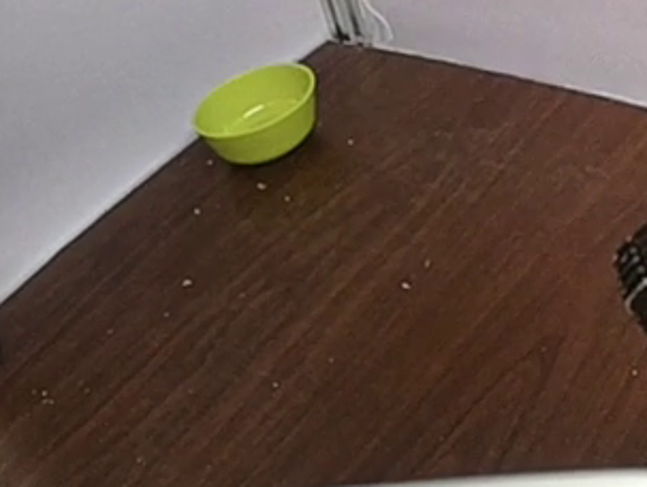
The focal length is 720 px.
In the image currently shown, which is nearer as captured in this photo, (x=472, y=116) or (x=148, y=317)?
(x=148, y=317)

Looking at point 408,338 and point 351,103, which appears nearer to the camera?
point 408,338

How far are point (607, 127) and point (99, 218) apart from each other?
1.481 ft

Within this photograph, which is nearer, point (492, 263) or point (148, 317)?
point (492, 263)

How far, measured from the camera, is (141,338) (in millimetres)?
511

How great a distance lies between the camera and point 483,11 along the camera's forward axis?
68.3cm

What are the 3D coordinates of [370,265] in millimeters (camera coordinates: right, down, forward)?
(32, 15, 493)

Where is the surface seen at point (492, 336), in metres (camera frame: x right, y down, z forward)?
(0.100, 0.055, 0.417)

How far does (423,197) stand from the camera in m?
0.53

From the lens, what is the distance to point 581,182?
489 millimetres

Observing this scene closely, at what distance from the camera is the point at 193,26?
692 mm

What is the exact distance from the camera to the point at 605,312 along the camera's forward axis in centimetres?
40.1

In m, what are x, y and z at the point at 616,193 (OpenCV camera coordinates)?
(0.203, -0.036, 0.472)

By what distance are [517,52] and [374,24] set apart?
0.629ft

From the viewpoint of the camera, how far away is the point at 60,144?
2.071ft

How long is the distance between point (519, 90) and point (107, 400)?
416mm

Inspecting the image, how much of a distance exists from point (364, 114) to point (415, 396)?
31.3 centimetres

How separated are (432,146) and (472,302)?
175mm

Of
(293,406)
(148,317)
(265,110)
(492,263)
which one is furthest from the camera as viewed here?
(265,110)

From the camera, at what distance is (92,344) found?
52.1 cm

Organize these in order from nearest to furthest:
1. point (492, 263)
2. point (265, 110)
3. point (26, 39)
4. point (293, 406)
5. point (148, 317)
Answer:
point (293, 406)
point (492, 263)
point (148, 317)
point (26, 39)
point (265, 110)

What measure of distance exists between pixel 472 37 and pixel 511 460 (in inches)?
19.44

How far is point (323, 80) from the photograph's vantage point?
711 millimetres
